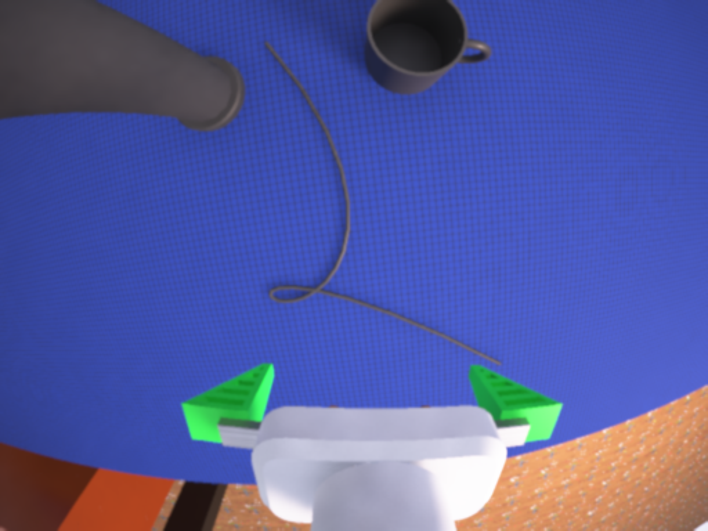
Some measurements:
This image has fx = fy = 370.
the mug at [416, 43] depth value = 35.6 cm.
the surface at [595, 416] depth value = 51.5 cm.
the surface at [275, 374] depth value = 48.0 cm.
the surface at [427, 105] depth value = 38.1 cm.
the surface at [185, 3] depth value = 33.8 cm.
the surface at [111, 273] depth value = 43.9 cm.
